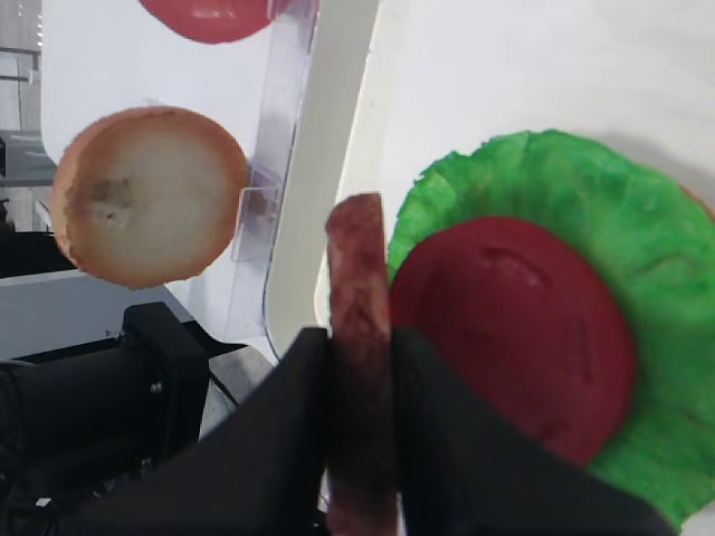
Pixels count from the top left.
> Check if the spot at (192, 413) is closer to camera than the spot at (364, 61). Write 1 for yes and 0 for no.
0
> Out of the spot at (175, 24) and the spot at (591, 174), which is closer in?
The spot at (591, 174).
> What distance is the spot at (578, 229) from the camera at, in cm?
14.9 cm.
